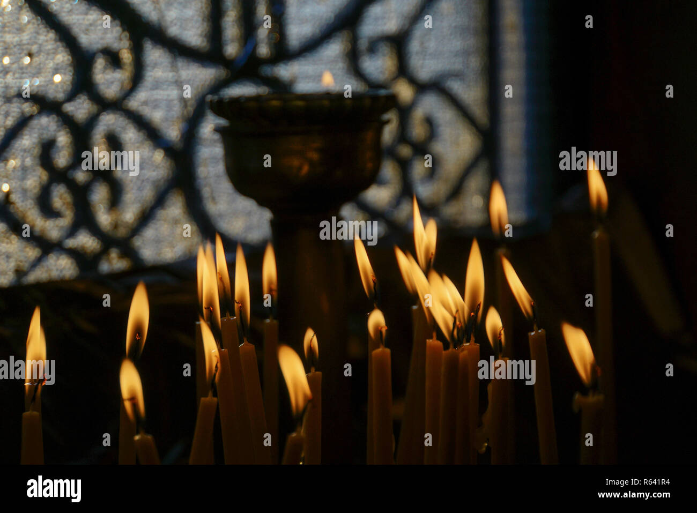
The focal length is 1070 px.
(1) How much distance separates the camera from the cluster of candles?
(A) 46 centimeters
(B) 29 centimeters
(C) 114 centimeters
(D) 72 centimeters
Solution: (A) 46 centimeters
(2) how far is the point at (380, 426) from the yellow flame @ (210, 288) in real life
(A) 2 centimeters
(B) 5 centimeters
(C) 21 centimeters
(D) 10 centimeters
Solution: (D) 10 centimeters
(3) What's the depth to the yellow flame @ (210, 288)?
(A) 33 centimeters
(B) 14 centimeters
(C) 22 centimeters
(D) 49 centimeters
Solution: (D) 49 centimeters
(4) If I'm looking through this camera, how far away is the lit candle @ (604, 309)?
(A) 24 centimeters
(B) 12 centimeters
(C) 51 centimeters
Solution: (C) 51 centimeters
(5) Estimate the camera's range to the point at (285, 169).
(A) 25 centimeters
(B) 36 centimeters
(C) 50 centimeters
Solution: (C) 50 centimeters
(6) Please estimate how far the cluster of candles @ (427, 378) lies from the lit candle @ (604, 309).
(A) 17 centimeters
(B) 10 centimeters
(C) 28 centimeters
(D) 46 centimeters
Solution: (B) 10 centimeters
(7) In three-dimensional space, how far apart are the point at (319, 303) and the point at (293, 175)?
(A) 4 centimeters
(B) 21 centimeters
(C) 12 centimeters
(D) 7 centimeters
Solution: (D) 7 centimeters
